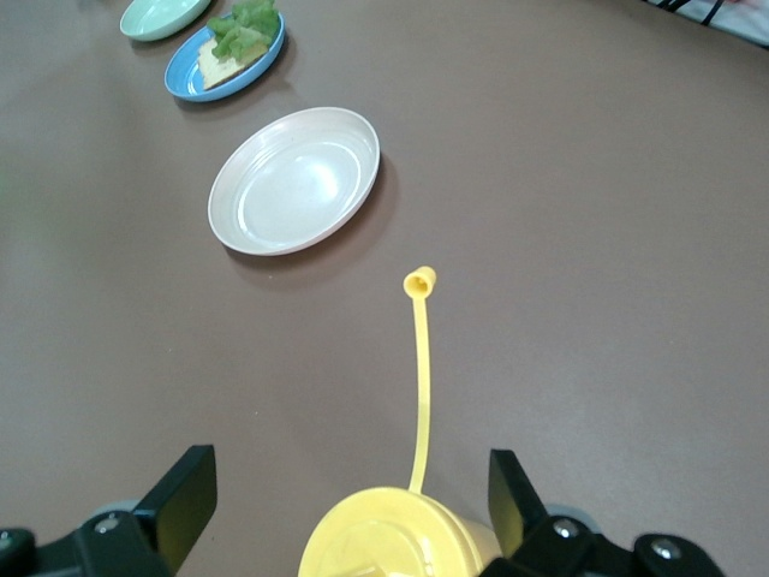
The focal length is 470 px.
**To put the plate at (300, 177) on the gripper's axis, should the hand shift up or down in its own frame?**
Move the gripper up.

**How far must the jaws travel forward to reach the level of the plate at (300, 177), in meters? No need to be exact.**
Approximately 0.36 meters.

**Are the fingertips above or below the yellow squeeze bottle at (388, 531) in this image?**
In the image, the fingertips are above the yellow squeeze bottle at (388, 531).

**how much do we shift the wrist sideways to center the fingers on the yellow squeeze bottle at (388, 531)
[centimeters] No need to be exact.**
Maybe 1 centimeter to the right.

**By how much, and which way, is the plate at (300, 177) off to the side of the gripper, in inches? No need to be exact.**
3 inches to the left, approximately.

